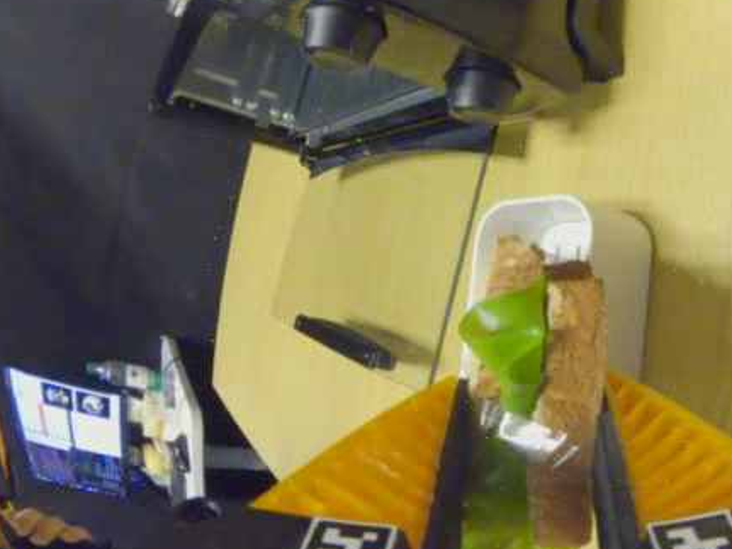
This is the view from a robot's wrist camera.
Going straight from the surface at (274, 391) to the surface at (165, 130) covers nine hundred thirteen millimetres.
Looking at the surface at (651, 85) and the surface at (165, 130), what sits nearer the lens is the surface at (651, 85).
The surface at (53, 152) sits one thousand two hundred eight millimetres from the camera.
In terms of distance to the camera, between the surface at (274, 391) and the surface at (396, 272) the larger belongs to the surface at (274, 391).
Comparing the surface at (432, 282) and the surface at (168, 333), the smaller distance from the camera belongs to the surface at (432, 282).
